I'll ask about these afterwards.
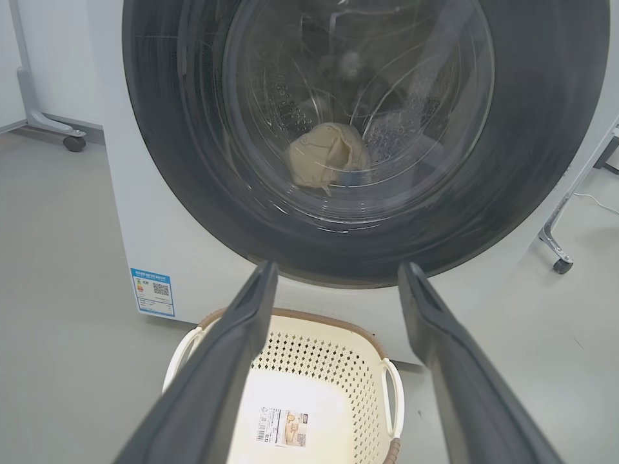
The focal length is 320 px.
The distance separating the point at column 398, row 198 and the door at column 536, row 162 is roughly 7 inches.
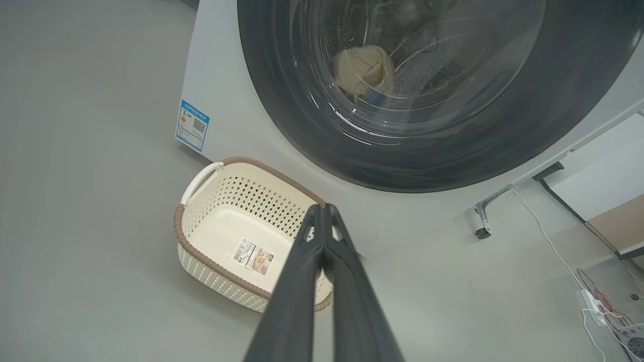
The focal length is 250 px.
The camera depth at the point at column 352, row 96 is 17 inches.
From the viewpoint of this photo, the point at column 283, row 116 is 16 inches away.
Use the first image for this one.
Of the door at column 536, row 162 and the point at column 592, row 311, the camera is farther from the point at column 592, row 311.
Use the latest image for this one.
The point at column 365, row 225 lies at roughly 23 inches from the camera.
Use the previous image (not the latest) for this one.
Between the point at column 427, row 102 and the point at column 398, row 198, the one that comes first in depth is the point at column 427, row 102.
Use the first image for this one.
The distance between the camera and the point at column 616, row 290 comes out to 39 inches.
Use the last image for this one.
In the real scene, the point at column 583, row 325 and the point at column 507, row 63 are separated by 63 inches, point to point.
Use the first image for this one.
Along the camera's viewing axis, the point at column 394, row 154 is 17 inches out.
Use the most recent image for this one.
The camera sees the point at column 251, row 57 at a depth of 15 inches.
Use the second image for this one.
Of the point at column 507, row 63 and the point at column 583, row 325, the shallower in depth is the point at column 507, row 63.
